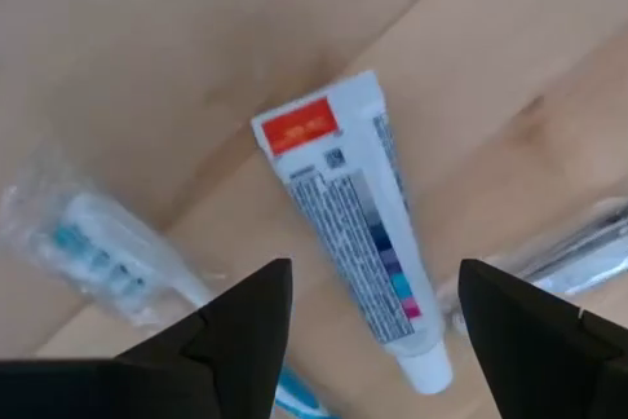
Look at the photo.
Suppose I flip the picture like a mirror. Where does the wrapped metal clipper land relative to the white toothpaste tube: left or right?
Left
If the white toothpaste tube were pushed straight toward the wrapped metal clipper, which way would it move from the camera's view, left or right?
Right
